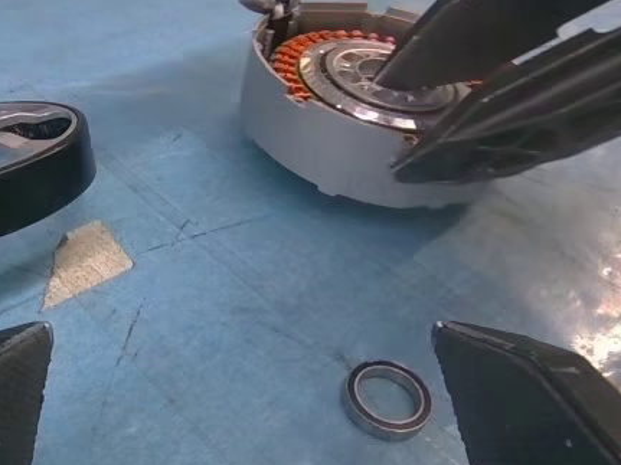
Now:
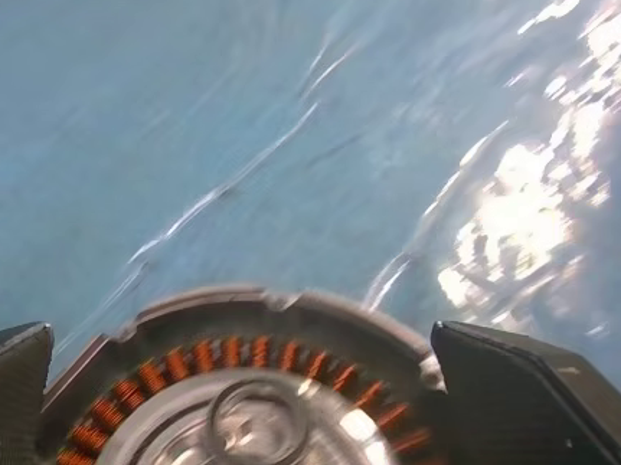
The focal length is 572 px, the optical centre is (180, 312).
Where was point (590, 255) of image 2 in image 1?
out of view
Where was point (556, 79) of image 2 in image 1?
out of view
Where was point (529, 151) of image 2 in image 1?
out of view
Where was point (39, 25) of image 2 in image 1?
out of view
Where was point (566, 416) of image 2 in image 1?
on the gripper
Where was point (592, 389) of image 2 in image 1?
on the gripper
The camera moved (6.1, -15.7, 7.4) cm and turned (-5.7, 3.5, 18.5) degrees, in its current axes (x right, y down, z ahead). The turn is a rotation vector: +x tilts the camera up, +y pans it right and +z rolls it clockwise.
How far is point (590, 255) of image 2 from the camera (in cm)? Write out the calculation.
In image 1: out of view, so can't triangulate
Depth by eye ≈ 16.5 cm
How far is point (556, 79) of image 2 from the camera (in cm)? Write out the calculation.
In image 1: out of view, so can't triangulate
Depth by eye ≈ 21.6 cm
